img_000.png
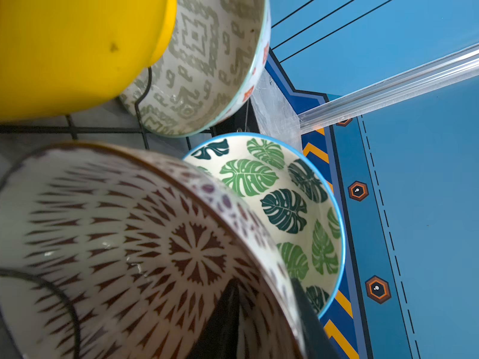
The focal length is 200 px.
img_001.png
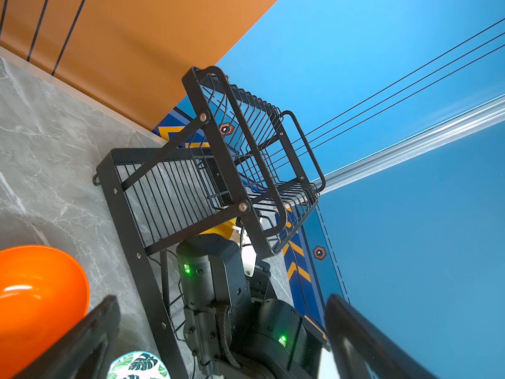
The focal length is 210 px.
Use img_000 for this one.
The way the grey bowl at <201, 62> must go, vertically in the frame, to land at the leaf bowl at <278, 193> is down.
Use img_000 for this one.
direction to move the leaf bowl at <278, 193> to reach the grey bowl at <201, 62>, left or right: left
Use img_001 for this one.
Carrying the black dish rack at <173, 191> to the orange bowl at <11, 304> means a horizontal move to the left in the frame.
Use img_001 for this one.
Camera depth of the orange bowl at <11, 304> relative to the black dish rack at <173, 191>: closer.
